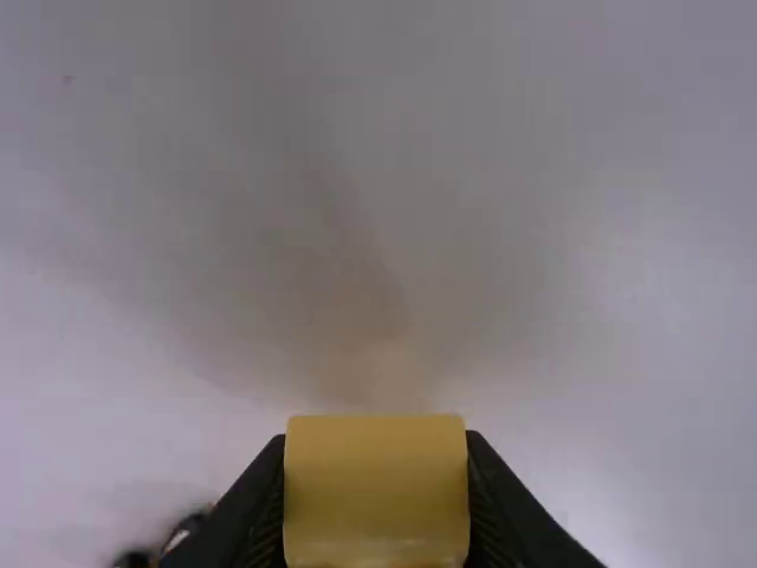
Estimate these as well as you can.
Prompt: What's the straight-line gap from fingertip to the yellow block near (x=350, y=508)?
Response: About 0.032 meters

